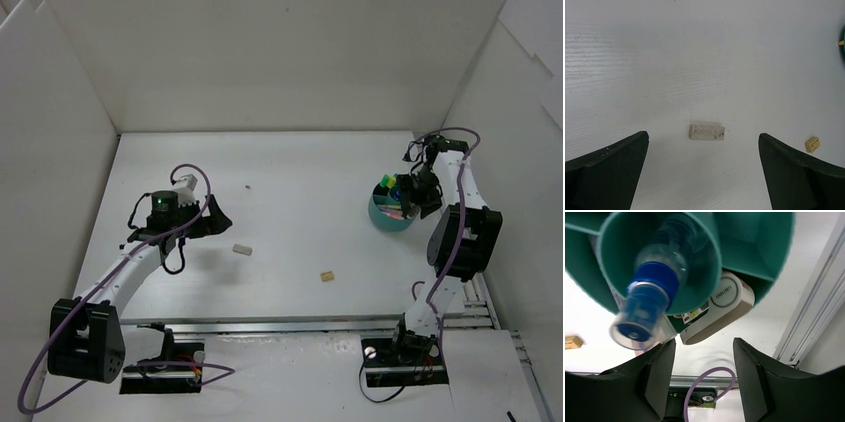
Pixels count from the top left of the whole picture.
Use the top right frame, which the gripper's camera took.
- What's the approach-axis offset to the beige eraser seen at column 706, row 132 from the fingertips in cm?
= 6.6
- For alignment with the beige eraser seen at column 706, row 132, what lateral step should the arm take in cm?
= 0.2 to the right
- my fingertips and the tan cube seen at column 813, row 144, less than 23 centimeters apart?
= Nope
